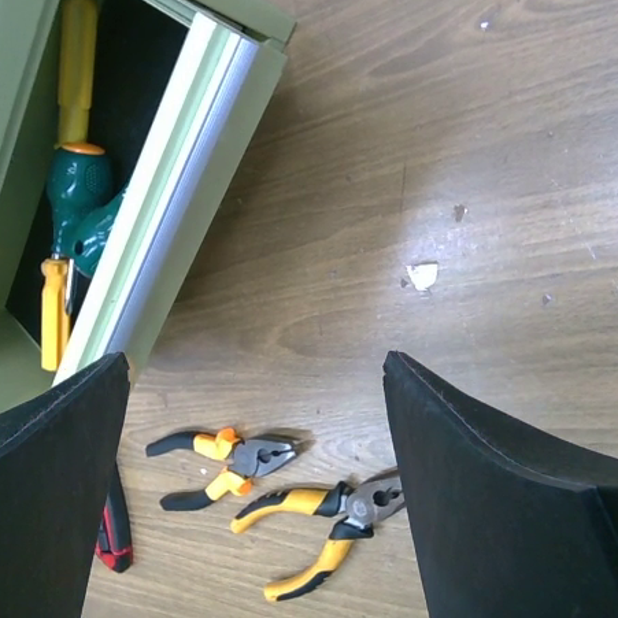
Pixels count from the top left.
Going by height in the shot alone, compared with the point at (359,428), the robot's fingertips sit higher.
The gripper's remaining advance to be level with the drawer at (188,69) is 10.4 cm.
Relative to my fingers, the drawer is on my left.
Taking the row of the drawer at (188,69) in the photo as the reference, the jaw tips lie below it.
